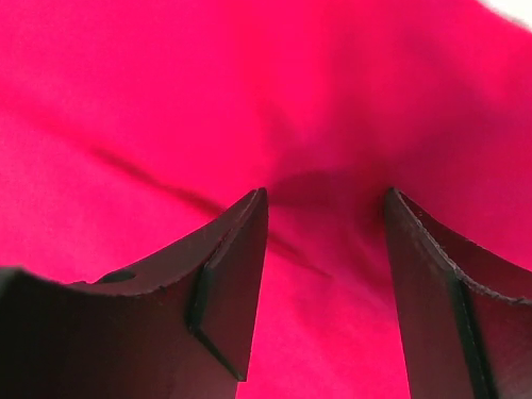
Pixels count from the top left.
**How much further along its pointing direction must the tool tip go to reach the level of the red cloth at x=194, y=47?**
It's 36 mm.

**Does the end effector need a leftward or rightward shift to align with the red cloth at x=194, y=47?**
I'm going with left.

